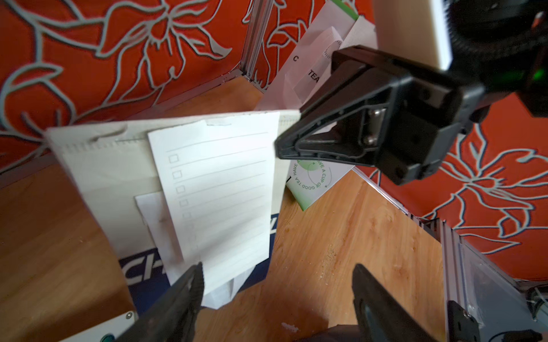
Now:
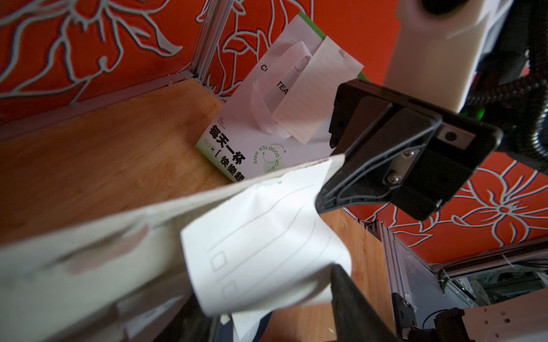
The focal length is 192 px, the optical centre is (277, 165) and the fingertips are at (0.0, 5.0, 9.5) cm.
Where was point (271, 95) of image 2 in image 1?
[302, 85]
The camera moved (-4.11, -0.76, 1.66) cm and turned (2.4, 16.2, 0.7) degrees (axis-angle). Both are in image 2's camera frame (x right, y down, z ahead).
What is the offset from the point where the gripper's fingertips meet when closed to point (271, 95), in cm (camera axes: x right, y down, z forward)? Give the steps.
In image 1: (302, 85)
Lens distortion: small
Without the rotation = (302, 85) rotated by (-2.4, -16.2, -0.7) degrees = (246, 94)
Disparity in x = 246 - 271 = -25 px
Pixels from centre = 246 - 277 = -31 px
Depth = (focal length × move right - pixels from centre × move ahead) / disparity = (192 × (-4.11) - (-31) × 1.66) / (-25) = (-789.12 - (-51.46)) / (-25) = -737.66 / (-25) = 29.5 cm
Right of the camera ≈ -0.9 cm
Down from the camera ≈ -10.1 cm
Offset = (right, down, depth) - fingertips = (-0.9, -10.1, 29.5) - (0.0, 5.0, 9.5) = (-0.9, -15.1, 20.0) cm
If I closed now, would that point be between the fingertips? no
